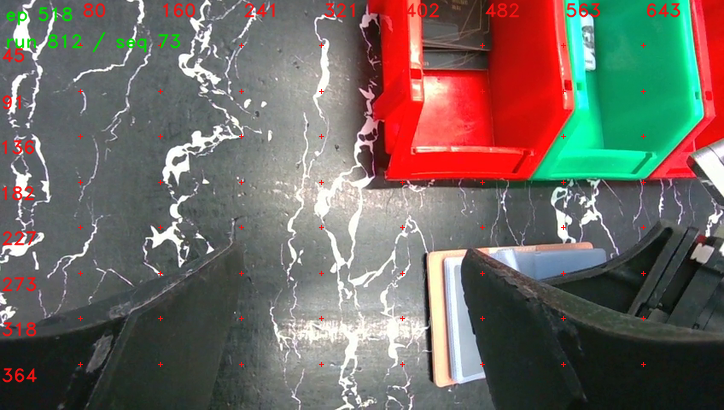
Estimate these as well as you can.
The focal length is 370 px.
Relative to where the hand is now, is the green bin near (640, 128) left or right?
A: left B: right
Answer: B
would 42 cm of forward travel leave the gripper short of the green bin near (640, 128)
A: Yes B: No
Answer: B
